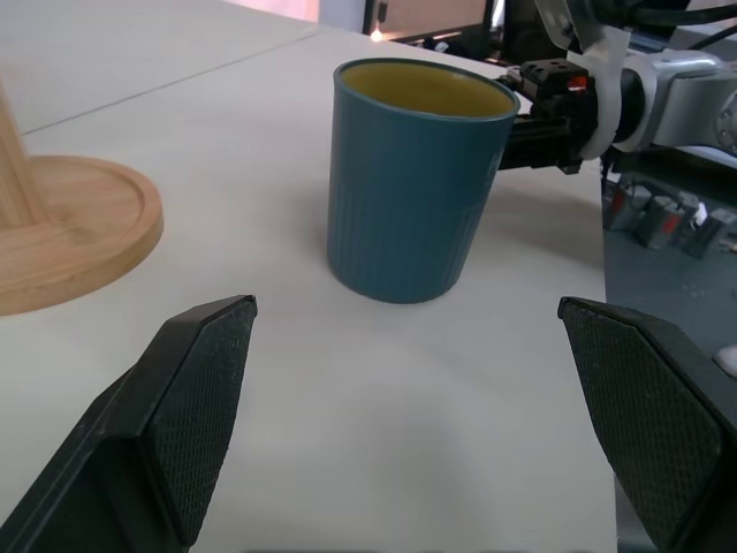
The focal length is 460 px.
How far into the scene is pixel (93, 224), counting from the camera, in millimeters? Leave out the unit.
231
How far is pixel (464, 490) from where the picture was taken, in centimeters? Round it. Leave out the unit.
15
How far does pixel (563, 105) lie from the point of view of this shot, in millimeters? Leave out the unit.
249
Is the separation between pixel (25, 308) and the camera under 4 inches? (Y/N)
N
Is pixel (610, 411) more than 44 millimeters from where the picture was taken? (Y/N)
Y
